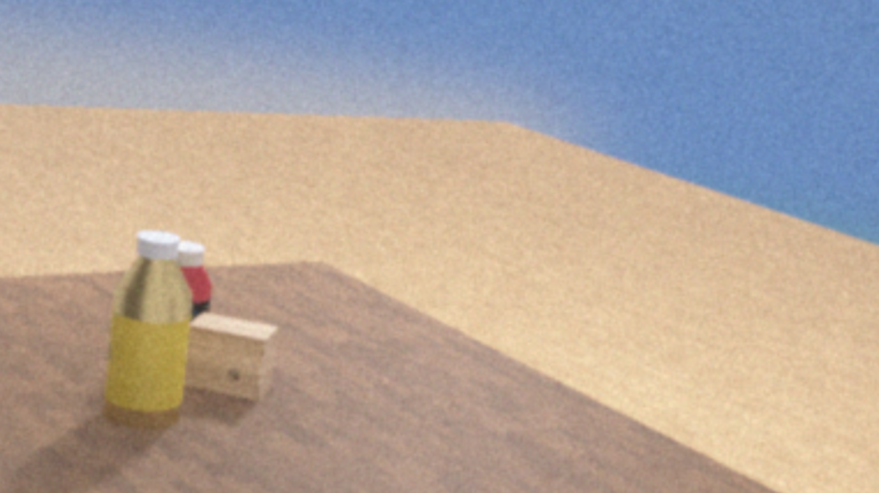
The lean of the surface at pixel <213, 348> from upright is 0 deg.
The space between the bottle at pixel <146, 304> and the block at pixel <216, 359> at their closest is 0.048 m.
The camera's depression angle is 14 deg.
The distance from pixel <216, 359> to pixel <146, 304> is 0.128 m.
